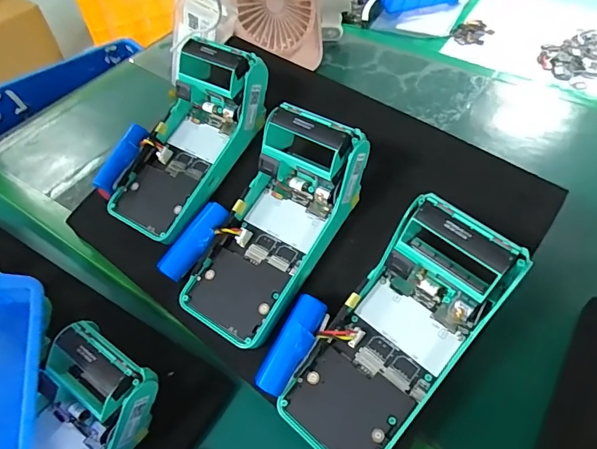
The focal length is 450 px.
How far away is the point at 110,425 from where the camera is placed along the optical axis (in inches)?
11.36

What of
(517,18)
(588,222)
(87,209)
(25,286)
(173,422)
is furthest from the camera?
(517,18)

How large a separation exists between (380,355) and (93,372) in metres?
0.189

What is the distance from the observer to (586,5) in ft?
2.244

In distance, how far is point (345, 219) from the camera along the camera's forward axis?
0.348m

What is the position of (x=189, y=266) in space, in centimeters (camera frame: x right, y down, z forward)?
(-8.1, 3.1, 33.9)

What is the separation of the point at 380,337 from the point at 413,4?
58.2cm

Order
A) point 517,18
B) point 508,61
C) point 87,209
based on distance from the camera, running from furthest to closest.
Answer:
point 517,18 > point 508,61 > point 87,209

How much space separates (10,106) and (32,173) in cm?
45.8

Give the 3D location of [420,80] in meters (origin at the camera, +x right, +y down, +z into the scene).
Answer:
(0.156, -0.183, 0.575)

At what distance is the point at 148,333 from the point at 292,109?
0.212 metres

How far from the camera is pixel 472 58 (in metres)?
0.621

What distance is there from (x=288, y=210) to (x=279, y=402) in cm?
14.0

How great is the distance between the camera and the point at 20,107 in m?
0.846

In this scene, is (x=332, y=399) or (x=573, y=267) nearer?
(x=332, y=399)

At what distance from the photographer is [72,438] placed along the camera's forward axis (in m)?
0.314

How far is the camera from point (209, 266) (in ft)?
1.130

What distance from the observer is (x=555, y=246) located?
0.504m

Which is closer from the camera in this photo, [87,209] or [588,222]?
[87,209]

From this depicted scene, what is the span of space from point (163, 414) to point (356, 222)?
0.203m

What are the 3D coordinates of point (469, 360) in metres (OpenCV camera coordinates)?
(0.113, 0.090, 0.300)

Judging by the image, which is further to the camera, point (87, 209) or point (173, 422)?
point (87, 209)

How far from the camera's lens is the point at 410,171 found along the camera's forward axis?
0.358 metres
